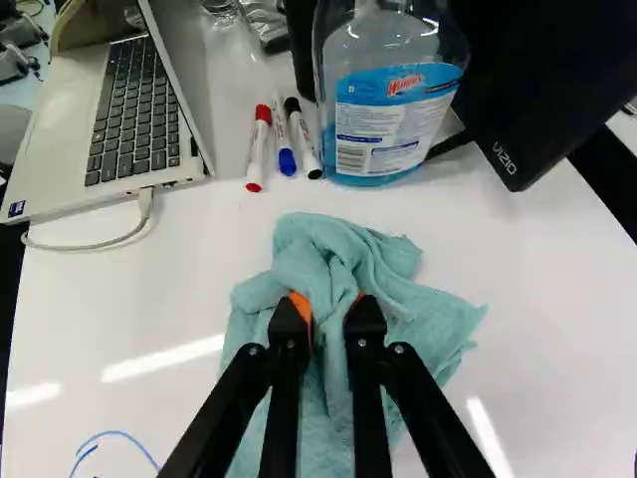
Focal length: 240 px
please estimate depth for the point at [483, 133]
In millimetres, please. About 214 millimetres
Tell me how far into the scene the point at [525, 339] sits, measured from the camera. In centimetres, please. About 19.9 centimetres
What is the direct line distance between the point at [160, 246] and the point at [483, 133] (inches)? About 12.7 inches
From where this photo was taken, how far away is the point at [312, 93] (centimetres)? About 30.2 centimetres
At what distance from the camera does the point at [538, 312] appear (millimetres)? About 207 millimetres
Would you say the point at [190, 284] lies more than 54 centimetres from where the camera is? No
